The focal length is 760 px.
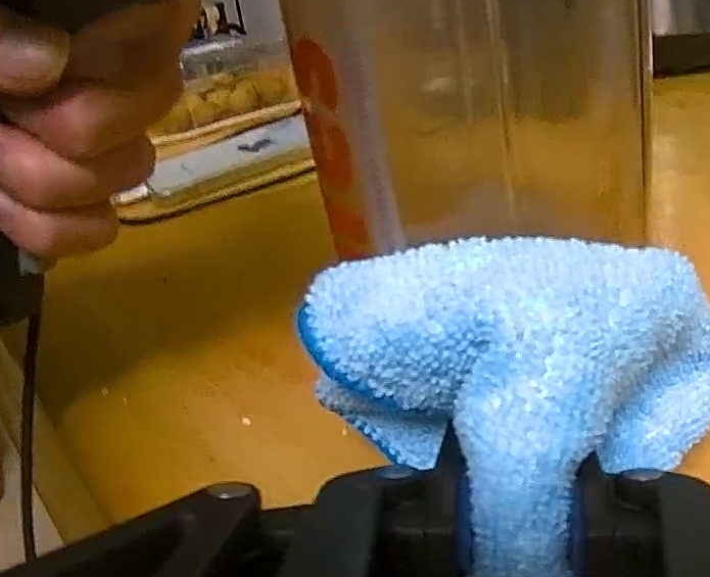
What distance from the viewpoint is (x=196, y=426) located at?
0.825 feet

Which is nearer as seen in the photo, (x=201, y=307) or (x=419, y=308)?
(x=419, y=308)

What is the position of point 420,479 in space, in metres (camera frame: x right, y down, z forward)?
(0.008, 0.025, 0.099)

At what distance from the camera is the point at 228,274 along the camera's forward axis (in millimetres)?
356

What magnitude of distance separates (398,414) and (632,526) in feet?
0.143

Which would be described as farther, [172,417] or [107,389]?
[107,389]

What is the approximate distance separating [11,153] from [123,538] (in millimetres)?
126

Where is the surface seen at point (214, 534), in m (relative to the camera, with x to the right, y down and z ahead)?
(-0.016, 0.027, 0.080)

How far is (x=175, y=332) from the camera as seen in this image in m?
0.314

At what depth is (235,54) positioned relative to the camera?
0.677m

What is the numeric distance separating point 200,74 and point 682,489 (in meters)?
0.640

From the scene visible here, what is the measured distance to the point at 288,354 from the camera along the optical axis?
0.280 metres

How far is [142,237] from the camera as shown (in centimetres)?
42.6

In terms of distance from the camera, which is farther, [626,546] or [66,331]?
[66,331]

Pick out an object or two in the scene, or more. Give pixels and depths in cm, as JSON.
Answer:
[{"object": "shaker bottle", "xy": [474, 45], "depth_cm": 13.4}, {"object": "blue microfibre cloth", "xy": [515, 351], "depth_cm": 10.9}]

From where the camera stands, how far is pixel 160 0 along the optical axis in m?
0.169

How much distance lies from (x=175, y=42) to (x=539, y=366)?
0.403 feet

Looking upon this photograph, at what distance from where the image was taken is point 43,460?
0.255m
